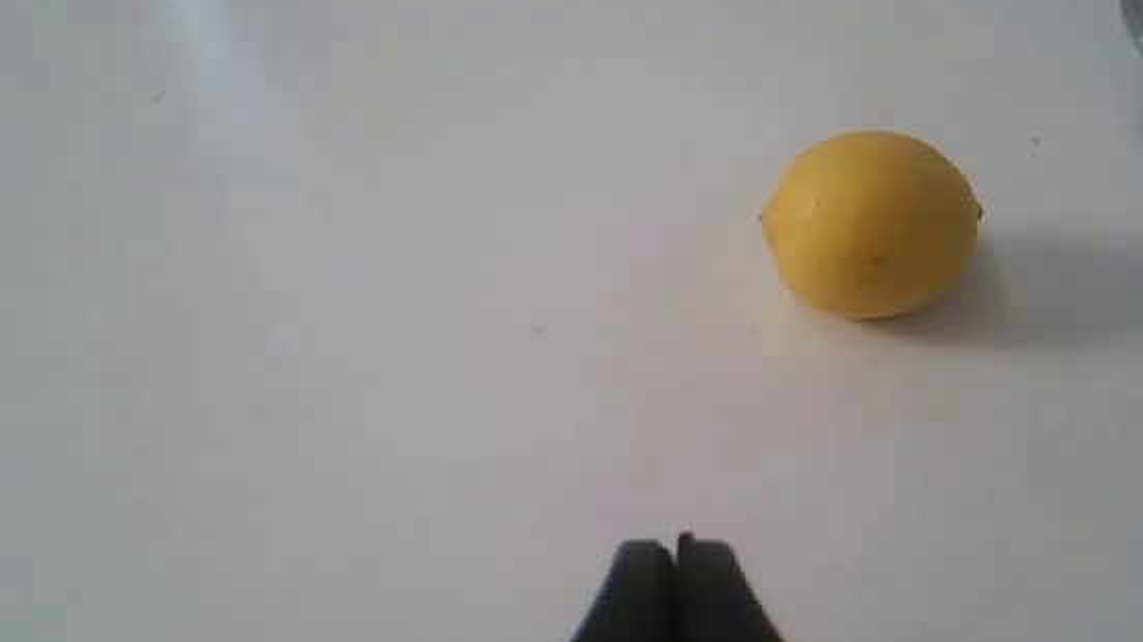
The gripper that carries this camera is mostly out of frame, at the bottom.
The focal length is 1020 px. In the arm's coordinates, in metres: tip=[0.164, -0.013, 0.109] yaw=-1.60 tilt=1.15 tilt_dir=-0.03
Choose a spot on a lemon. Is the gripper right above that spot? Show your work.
Lemon: pixel (870, 224)
Spot straight below the gripper: below the image
Offset right in the image ≈ 0.056 m
Offset up in the image ≈ 0.160 m
Image right, in the arm's axes = (cos(yaw), sin(yaw)) = (cos(-1.60), sin(-1.60)) = (-0.029, -1.000)
Image up, in the arm's axes = (-sin(yaw), cos(yaw)) = (1.000, -0.029)
Move = offset right · image right + offset up · image up = 0.056 · (-0.029, -1.000) + 0.160 · (1.000, -0.029) = (0.158, -0.061) m
New position = tip + move = (0.164, -0.013) + (0.158, -0.061) = (0.322, -0.074) m
Length of the move = √(0.158² + (-0.061)²) = 0.169 m
Lined up (within 0.02 m)? 0.169 ≥ 0.02, so no
